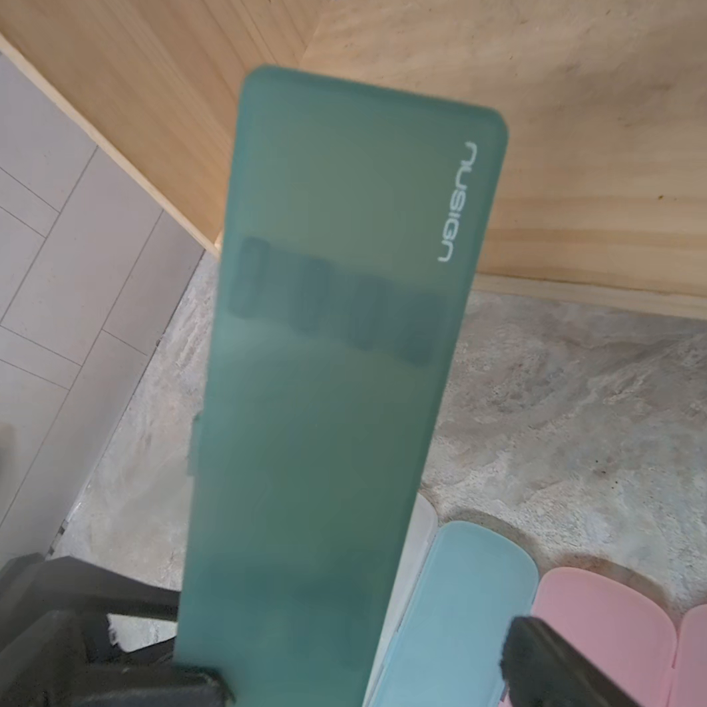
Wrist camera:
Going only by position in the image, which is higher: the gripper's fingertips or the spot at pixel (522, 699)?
the gripper's fingertips
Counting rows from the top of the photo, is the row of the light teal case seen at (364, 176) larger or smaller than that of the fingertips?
smaller
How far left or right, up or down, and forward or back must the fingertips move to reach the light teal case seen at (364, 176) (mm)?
right by 19, then up by 80, then forward by 67
